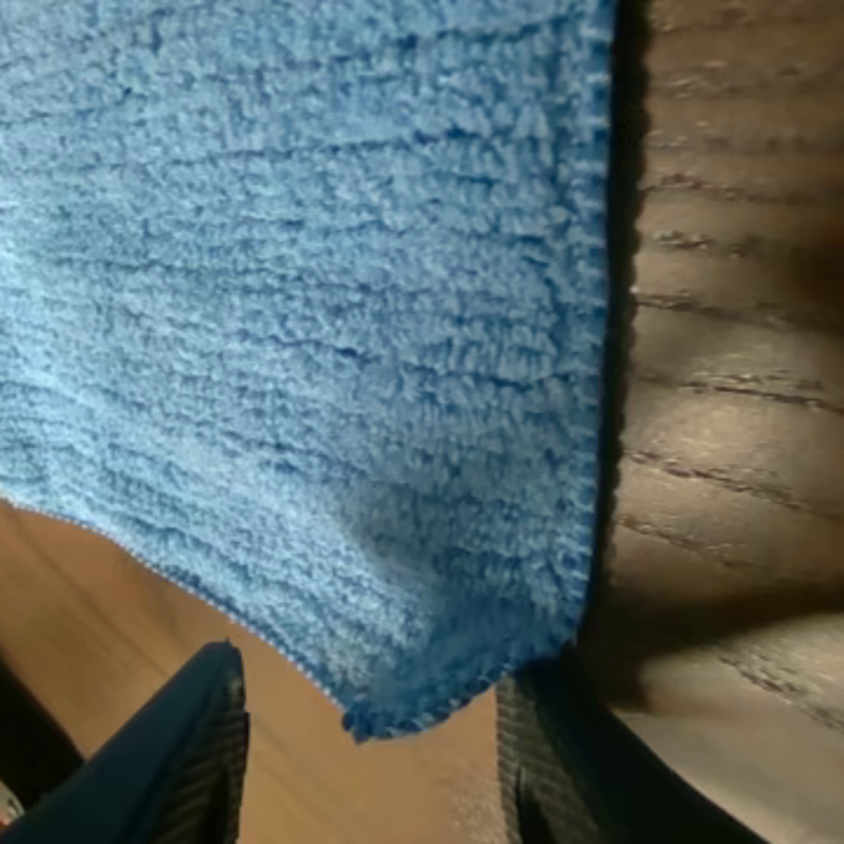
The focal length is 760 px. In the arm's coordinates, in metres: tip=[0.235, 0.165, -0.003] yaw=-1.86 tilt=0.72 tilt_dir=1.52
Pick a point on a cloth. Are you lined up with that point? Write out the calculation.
Cloth: at (188, 235)
Where the gripper would land if lowered vertically: (400, 662)
Error right in the image ≈ -0.041 m
Error up in the image ≈ 0.047 m
Image right, in the arm's axes = (cos(yaw), sin(yaw)) = (cos(-1.86), sin(-1.86)) = (-0.285, -0.958)
Image up, in the arm's axes = (-sin(yaw), cos(yaw)) = (0.958, -0.285)
Move = error right × image right + error up × image up = -0.041 × (-0.285, -0.958) + 0.047 × (0.958, -0.285) = (0.057, 0.026) m
Target = tip + move = (0.235, 0.165) + (0.057, 0.026) = (0.292, 0.191) m
Length of the move = √(0.057² + 0.026²) = 0.063 m
Lined up (within 0.02 m)? 0.063 ≥ 0.02, so no
